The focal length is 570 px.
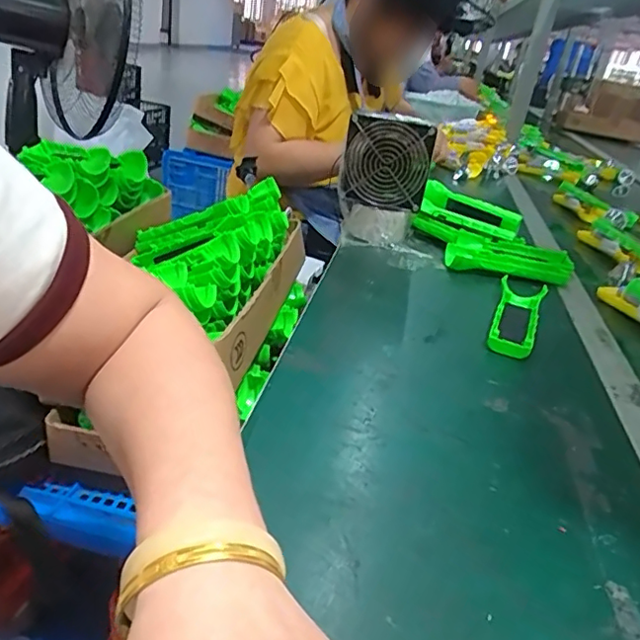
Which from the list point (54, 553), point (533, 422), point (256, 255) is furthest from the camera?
point (256, 255)

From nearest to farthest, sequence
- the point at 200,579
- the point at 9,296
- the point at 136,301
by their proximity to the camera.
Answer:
the point at 200,579 < the point at 9,296 < the point at 136,301

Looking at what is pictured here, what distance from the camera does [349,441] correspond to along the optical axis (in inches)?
16.66

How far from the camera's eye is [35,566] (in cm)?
51.0

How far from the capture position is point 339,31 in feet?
4.073

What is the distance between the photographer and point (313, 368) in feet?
1.652

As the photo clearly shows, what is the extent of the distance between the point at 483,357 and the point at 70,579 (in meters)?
0.440

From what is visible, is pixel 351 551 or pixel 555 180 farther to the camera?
pixel 555 180

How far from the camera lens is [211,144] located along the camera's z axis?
210.4 centimetres

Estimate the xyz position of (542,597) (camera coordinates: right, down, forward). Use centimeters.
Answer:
(12.6, 15.6, 32.0)

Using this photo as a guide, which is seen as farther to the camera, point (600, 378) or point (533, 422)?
point (600, 378)

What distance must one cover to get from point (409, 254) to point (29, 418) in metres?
0.535

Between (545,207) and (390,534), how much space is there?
1.220 metres

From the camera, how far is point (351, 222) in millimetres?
844

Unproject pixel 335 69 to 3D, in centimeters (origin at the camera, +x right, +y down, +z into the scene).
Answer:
(3.4, -56.0, 126.9)

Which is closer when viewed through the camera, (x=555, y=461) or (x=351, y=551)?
(x=351, y=551)

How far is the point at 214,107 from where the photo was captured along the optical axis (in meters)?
2.181

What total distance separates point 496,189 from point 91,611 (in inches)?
51.94

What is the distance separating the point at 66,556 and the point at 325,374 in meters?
0.299

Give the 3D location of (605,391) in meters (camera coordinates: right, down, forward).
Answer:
(0.274, 0.069, 0.543)

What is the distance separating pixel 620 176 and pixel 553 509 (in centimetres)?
166.5

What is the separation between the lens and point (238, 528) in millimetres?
204

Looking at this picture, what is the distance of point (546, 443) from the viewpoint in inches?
17.84
